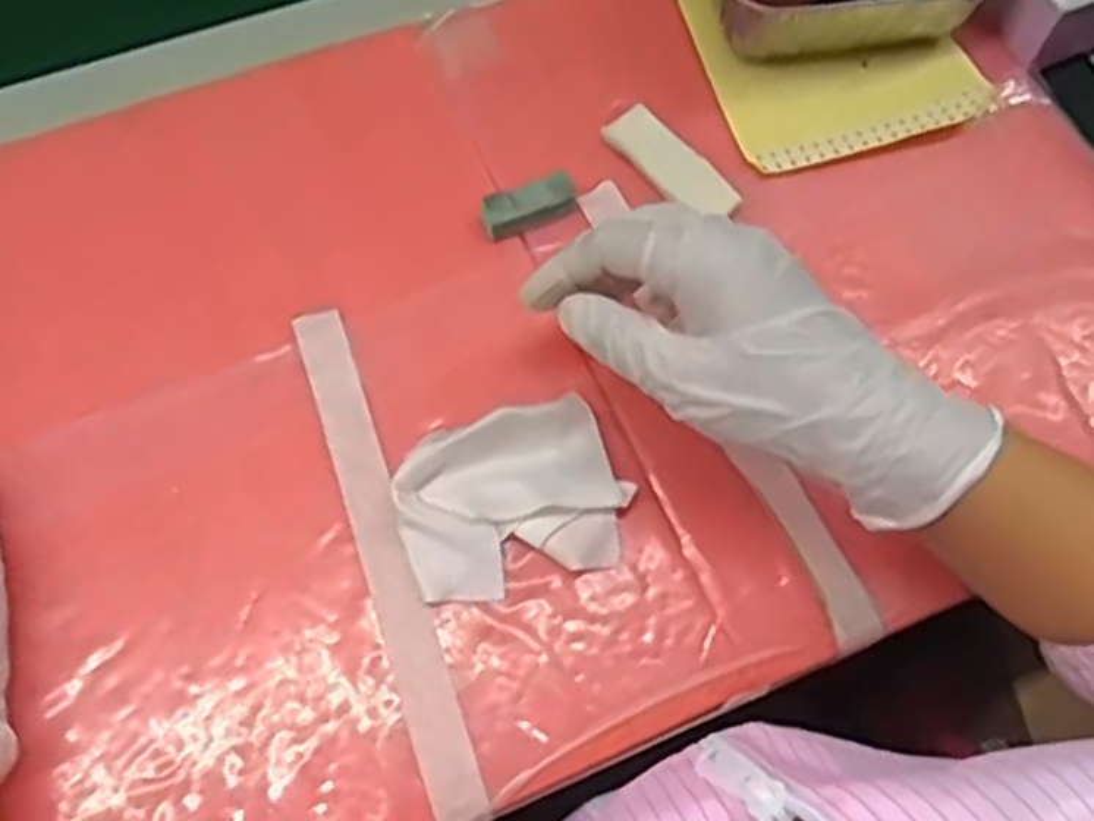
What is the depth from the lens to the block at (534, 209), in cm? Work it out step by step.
Edges: (483, 221), (576, 188)
Real size parallel to the image plane ≈ 4.3 cm
Size in the image = sqrt((576 - 483)^2 + (221 - 188)^2) = 99 px
Focal length ≈ 1030 px
Depth = focal length * real size / size in the image = 1030 * 4.3 / 99 = 44.7 cm
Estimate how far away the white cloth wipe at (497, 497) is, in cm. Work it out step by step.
Edges: (406, 555), (636, 486)
Real size parallel to the image plane ≈ 9.2 cm
Size in the image = sqrt((636 - 406)^2 + (555 - 486)^2) = 240 px
Depth = focal length * real size / size in the image = 1030 * 9.2 / 240 = 39.5 cm
